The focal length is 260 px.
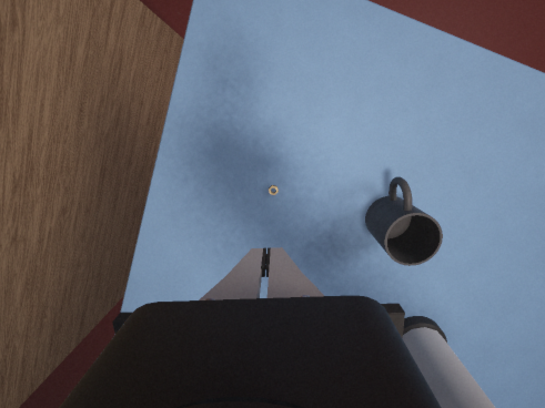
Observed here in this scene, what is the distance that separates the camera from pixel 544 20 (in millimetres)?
1010

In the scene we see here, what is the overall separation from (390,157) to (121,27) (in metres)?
0.771

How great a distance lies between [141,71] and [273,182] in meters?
0.745

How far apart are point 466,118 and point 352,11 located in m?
0.208

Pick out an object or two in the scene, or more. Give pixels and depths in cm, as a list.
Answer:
- mug [409,232]: 37.6 cm

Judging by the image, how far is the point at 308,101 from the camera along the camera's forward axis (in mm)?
341

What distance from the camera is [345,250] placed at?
0.403 metres

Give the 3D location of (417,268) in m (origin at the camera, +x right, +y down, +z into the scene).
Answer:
(0.233, 0.101, 0.407)

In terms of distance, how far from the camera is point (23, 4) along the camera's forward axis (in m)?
0.450

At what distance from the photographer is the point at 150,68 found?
0.879 m

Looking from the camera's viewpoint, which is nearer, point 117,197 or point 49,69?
point 49,69

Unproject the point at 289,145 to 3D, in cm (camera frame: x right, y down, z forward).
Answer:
(2.6, -8.3, 36.0)

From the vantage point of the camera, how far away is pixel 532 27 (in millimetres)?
1019

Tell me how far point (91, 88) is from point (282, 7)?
0.592 m

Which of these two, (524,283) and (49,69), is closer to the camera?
(524,283)

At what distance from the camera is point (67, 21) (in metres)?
0.535

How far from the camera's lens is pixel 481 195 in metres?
0.368
